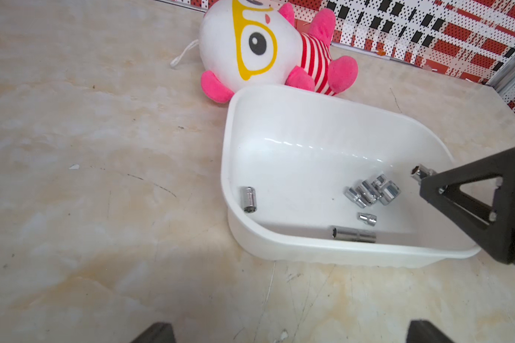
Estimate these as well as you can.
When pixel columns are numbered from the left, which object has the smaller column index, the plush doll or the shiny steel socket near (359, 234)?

The plush doll

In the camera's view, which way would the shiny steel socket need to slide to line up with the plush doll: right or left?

Left

